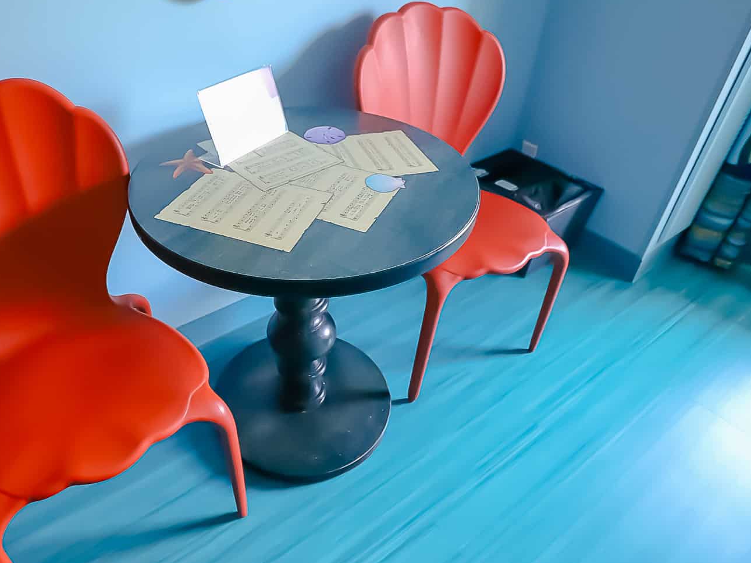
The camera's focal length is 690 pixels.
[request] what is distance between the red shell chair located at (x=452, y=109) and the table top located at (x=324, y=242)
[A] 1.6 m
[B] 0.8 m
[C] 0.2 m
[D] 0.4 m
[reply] [B] 0.8 m
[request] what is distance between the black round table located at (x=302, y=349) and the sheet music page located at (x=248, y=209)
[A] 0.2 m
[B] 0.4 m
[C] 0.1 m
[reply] [B] 0.4 m
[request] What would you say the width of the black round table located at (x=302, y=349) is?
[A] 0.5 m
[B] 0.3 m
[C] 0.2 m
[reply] [A] 0.5 m
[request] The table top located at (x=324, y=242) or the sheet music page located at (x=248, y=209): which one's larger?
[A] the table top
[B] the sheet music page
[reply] [A] the table top
